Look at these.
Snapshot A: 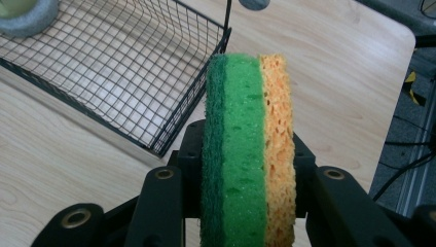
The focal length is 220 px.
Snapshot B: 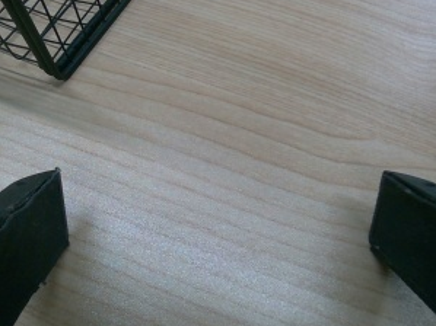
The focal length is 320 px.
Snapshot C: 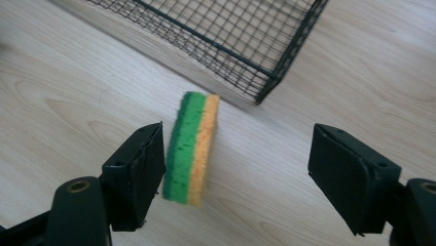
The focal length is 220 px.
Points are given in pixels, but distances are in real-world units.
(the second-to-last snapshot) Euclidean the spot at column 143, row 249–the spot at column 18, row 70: 0.089 m
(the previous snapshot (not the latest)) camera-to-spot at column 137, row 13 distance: 0.138 m
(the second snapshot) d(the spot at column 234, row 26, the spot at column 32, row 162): 0.098 m
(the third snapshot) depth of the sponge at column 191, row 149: 0.175 m
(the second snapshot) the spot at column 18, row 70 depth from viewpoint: 0.119 m
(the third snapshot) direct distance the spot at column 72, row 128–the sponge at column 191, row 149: 0.159 m
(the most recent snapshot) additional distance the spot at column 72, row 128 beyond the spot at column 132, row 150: 0.172 m
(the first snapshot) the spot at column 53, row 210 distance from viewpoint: 0.235 m
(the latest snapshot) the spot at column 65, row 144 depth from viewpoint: 0.243 m
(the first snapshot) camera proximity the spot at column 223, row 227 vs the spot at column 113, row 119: The spot at column 223, row 227
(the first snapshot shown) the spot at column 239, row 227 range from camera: 0.061 m
